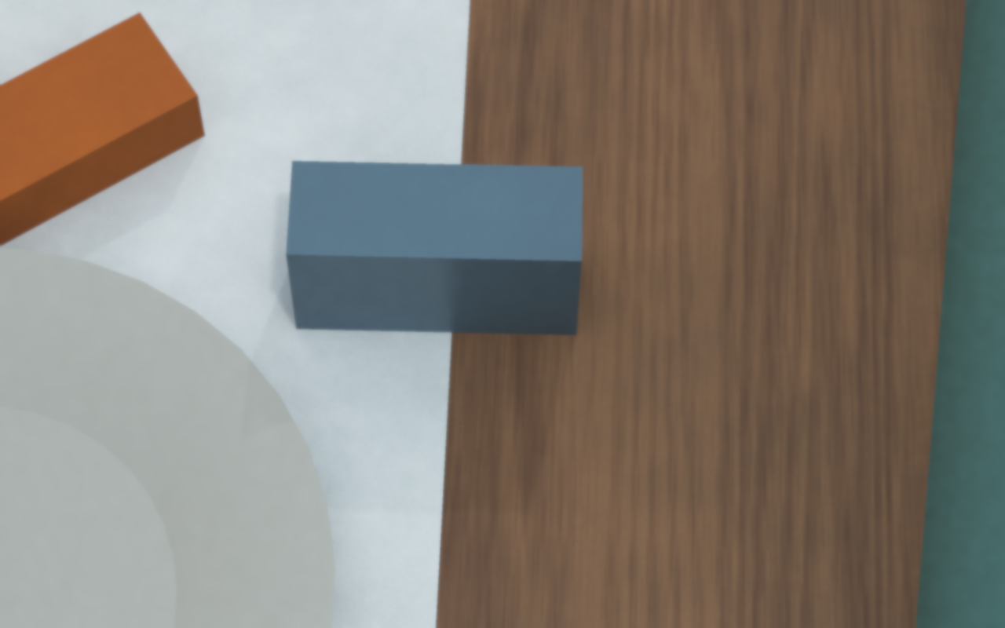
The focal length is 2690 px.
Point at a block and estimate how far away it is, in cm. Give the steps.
Location: (435, 247)
Endpoints: (287, 244), (581, 251)
Size in pixels = sqrt((581 - 287)^2 + (251 - 244)^2) = 294 px
Real size ≈ 8.7 cm
Distance = focal length * real size / size in pixels = 2690 * 8.7 / 294 = 79.6 cm
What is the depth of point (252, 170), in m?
0.863
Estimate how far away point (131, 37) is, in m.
0.855
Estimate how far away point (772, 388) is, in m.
0.830
